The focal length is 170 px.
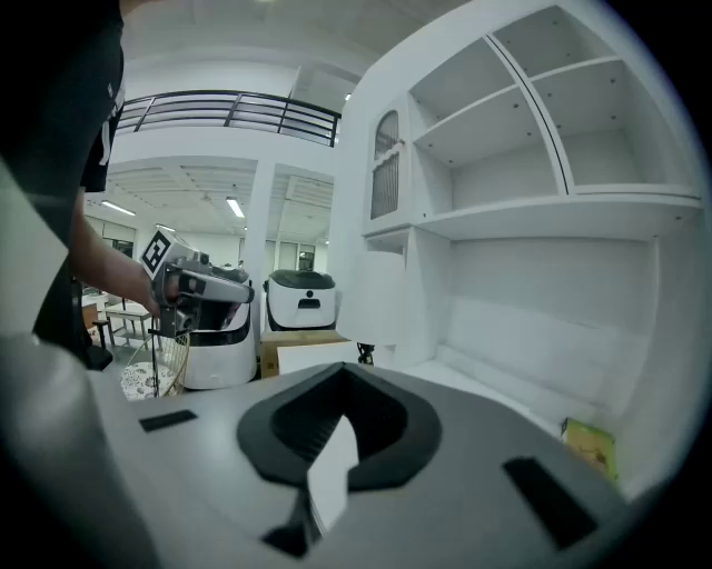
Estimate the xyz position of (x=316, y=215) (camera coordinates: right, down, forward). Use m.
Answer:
(-0.802, -1.443, 3.409)

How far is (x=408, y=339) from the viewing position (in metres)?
0.537

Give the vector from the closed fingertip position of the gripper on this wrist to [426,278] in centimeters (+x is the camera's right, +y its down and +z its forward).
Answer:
(25.3, -6.7, 43.7)

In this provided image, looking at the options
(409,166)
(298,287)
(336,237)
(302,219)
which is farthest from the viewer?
(302,219)

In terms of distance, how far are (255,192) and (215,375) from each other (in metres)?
1.743

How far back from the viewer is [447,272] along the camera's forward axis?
597 mm

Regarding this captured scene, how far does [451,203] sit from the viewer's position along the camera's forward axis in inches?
22.62

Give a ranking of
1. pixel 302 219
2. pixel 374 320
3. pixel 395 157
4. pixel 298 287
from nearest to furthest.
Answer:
pixel 374 320, pixel 395 157, pixel 298 287, pixel 302 219

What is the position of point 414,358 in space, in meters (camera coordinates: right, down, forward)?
(0.220, 0.278, 0.564)

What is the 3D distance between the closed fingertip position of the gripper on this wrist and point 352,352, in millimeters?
586

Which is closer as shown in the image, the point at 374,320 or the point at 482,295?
the point at 374,320

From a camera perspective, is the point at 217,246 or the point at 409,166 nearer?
the point at 409,166

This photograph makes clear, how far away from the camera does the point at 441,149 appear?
47.1 cm

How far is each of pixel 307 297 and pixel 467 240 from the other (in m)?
0.926

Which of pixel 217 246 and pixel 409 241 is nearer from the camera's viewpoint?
pixel 409 241

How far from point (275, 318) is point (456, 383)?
103.3cm

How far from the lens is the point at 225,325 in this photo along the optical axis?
23.6cm

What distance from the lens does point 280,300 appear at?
3.362 feet

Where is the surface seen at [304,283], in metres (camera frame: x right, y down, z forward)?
(-0.326, 0.010, 1.075)

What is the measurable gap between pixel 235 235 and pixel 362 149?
3.920m

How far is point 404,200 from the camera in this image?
1.647 ft

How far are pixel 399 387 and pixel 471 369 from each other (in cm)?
60.8

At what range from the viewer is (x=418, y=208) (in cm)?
49.6

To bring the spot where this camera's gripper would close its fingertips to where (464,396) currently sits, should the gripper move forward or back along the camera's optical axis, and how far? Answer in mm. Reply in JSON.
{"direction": "back", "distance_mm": 48}

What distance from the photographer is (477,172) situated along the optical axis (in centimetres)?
47.2

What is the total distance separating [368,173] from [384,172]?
0.408 feet

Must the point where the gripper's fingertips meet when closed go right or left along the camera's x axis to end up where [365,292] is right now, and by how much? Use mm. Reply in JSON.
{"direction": "right", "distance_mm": 27}
